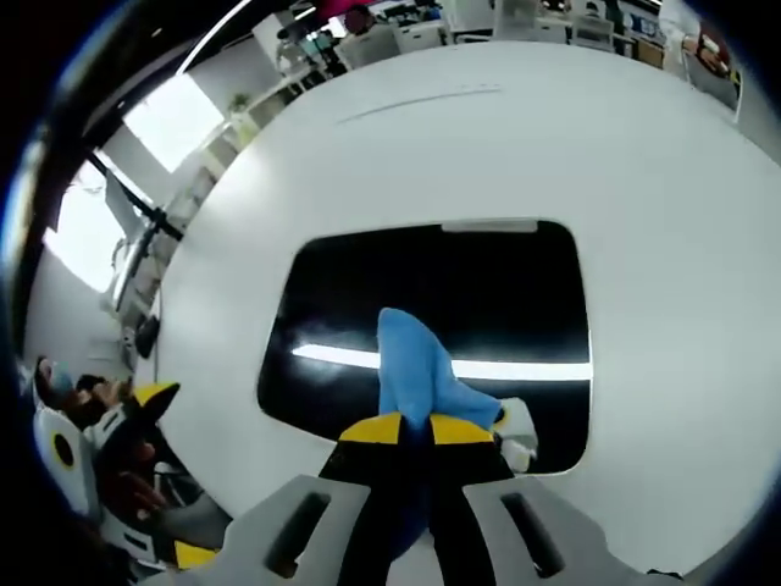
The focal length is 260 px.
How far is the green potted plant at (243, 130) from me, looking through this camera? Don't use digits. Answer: Two hundred fifty-four centimetres
